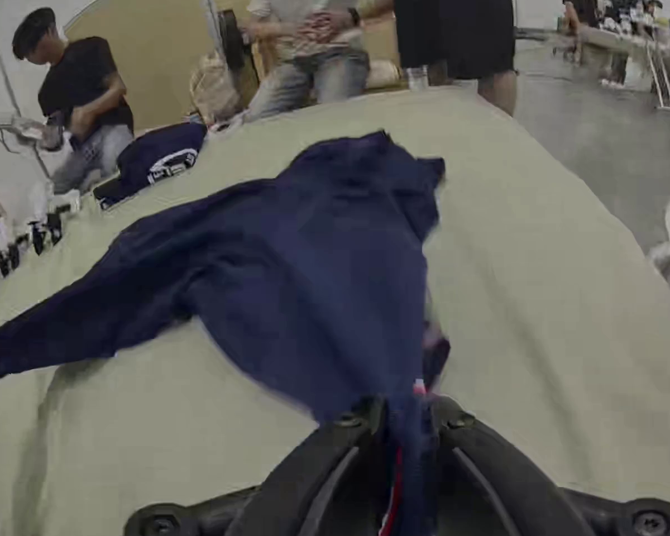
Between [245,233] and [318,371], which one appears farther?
[245,233]

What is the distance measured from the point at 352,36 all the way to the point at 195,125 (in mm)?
632

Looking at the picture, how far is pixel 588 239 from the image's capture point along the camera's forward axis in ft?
0.810

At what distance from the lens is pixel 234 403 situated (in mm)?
237

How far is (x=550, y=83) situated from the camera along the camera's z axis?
1.990 metres

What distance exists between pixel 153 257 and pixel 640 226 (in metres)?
1.353

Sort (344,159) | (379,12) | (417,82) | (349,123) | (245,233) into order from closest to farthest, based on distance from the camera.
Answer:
1. (245,233)
2. (344,159)
3. (349,123)
4. (379,12)
5. (417,82)

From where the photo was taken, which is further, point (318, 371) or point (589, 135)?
point (589, 135)

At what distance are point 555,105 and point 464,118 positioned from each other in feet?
6.080

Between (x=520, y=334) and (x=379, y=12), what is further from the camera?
(x=379, y=12)

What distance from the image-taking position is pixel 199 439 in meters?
0.221

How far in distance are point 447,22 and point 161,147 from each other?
2.830ft

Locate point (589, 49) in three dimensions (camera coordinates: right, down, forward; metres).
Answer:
(2.707, -2.550, 2.194)

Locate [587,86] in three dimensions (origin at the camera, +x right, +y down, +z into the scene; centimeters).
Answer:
(211.5, -164.8, 186.6)

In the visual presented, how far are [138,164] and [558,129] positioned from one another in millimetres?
1929

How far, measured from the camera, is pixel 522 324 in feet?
0.695

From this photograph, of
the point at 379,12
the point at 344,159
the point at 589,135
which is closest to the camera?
the point at 344,159

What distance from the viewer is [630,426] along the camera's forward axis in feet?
0.417

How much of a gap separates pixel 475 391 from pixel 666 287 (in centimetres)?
21.8

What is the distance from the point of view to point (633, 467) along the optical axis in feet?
0.357

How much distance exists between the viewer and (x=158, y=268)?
314mm

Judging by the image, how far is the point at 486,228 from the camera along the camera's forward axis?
0.297m

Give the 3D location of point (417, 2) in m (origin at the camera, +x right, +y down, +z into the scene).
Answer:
(0.210, -0.841, 0.750)
